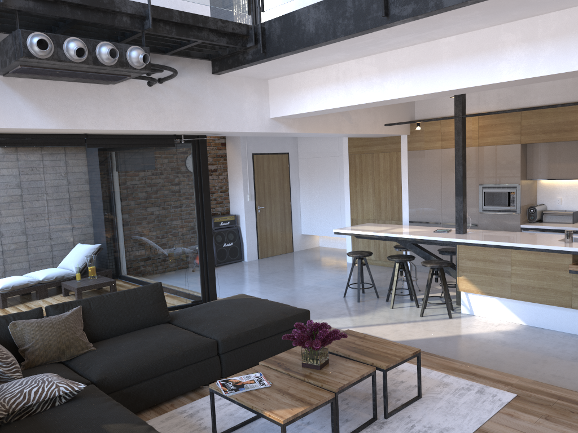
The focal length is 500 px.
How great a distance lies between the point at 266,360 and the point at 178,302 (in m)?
2.93

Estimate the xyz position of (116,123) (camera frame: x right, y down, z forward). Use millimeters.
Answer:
(-1617, -948, 4694)

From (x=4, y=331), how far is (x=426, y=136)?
6423 millimetres

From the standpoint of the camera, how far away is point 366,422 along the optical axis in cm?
311

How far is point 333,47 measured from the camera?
4440 mm

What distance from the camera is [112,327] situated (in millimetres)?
3923

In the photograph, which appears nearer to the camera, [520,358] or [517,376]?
[517,376]

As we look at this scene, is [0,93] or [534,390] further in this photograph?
[0,93]

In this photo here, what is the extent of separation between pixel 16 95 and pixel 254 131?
8.29 feet

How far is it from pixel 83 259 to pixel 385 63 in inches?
149

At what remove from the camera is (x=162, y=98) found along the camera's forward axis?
197 inches

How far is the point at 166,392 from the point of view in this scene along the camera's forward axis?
138 inches

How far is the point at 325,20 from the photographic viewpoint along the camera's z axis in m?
4.19

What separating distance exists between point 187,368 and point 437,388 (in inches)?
71.0

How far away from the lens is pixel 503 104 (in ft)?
23.4

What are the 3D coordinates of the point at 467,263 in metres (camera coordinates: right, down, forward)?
(2.05, 0.45, 5.75)

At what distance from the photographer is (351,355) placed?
335 cm

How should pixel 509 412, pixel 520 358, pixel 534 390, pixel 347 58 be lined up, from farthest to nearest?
pixel 347 58
pixel 520 358
pixel 534 390
pixel 509 412

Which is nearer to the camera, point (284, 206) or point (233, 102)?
point (233, 102)

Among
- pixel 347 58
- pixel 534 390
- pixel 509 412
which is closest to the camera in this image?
pixel 509 412

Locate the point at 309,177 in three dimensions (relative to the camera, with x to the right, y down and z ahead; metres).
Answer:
(0.44, -0.99, 10.57)

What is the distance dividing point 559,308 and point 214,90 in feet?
14.1

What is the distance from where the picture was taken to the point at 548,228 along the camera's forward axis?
6728 millimetres
